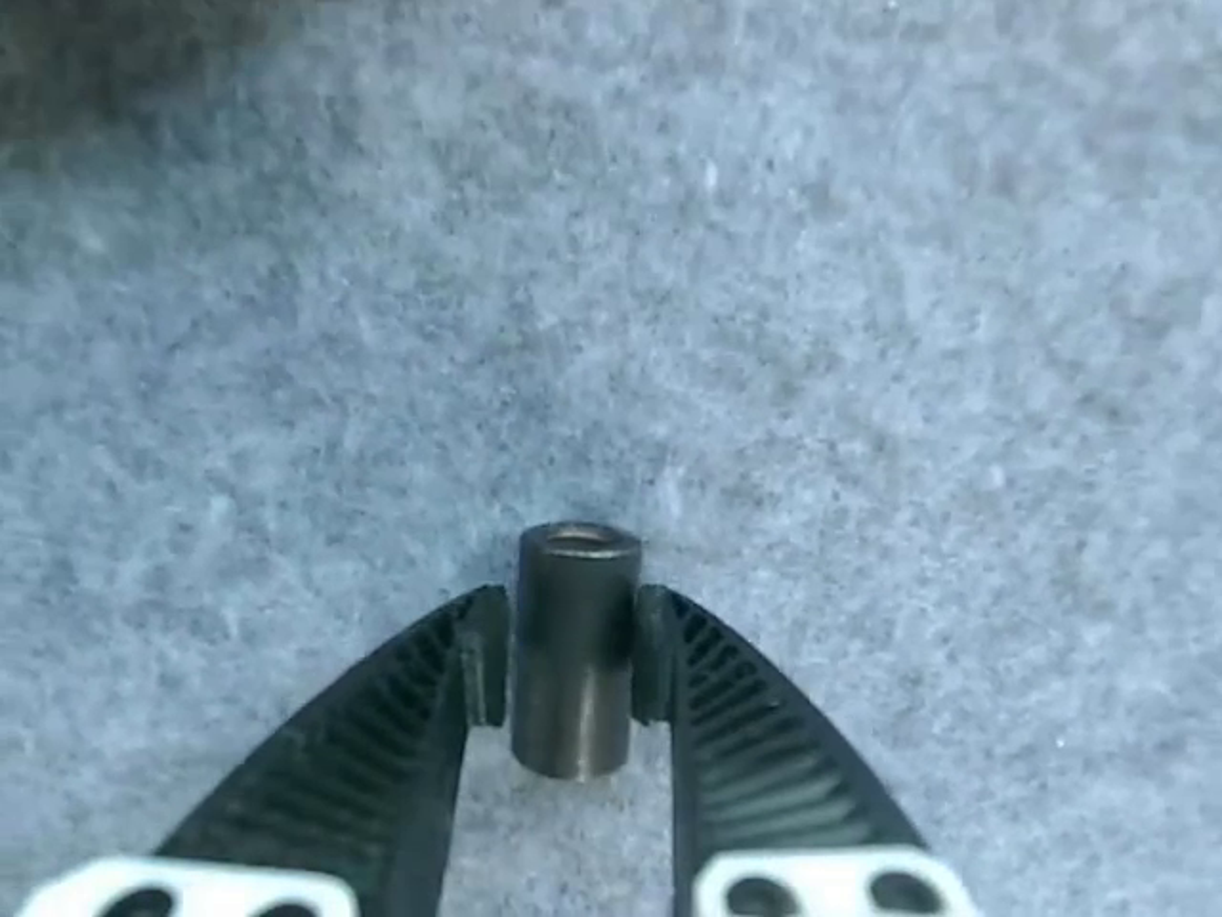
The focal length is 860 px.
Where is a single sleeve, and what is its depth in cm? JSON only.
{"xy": [575, 660], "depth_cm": 11.7}
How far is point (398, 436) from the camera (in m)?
0.13
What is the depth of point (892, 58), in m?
0.12
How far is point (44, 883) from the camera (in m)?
0.14
